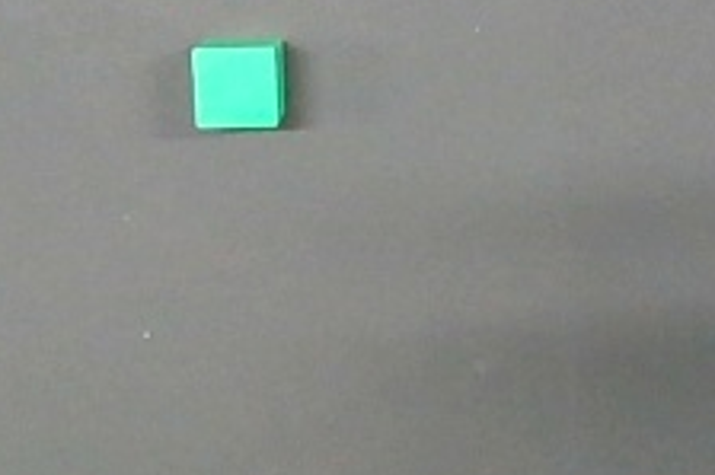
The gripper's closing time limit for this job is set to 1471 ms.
Operator: Quick one: depth of the green cube near (x=234, y=87), in inches?
Robot: 22.1 inches
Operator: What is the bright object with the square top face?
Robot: It is a small green cube-shaped block.
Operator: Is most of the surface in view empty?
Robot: Yes, most of the surface has nothing on it.
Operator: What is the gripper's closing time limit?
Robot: 1471 ms
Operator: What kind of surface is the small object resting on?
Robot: A plain grey surface
Operator: I'm curious how wide the green cube near (x=234, y=87) is. Answer in inches.
Robot: 1.7 inches
